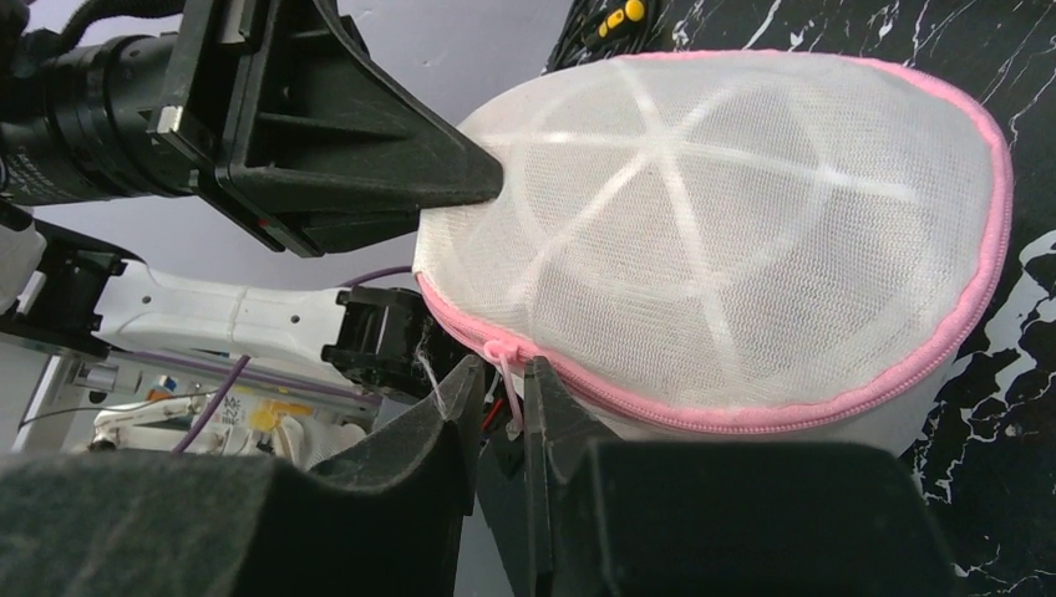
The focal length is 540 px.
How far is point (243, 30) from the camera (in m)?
0.17
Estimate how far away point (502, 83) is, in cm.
67.1
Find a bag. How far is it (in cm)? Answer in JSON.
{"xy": [735, 245], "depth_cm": 13.5}
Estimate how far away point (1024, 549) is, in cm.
17.1
